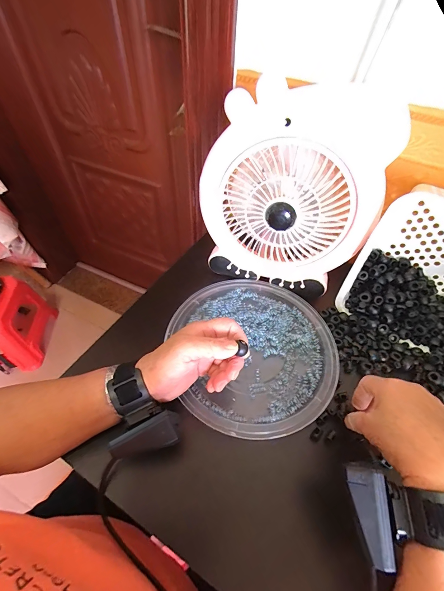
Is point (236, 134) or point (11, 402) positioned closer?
point (11, 402)

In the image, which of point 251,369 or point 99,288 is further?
point 99,288

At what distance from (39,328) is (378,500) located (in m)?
1.453

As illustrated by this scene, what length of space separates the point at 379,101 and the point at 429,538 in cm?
39.6

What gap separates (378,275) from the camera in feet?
1.460

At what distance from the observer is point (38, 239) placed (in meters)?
1.389

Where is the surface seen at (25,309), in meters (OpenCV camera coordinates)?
(-0.929, 0.067, 1.318)

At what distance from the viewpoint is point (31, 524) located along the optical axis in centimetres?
23.9

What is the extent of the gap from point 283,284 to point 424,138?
266 millimetres

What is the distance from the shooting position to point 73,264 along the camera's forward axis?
1505mm

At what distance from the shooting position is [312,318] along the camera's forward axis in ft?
1.414

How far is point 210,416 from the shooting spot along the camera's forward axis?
331 millimetres

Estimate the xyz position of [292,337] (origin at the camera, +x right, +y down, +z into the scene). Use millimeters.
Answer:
(104, 63, 412)

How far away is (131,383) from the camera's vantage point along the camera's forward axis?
28.1 cm

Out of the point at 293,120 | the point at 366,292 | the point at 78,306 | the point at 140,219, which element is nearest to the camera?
the point at 293,120

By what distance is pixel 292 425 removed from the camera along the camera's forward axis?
0.331 metres

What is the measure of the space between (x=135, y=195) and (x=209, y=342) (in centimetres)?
86.7

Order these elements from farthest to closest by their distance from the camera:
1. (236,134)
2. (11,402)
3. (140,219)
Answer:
(140,219) > (236,134) > (11,402)

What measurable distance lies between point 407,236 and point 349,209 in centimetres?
14.9

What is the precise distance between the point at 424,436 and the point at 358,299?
0.790 ft

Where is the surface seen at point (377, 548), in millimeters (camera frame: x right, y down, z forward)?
(122, 200, 219)

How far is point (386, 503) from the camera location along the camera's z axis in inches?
8.97

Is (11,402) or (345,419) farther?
(345,419)
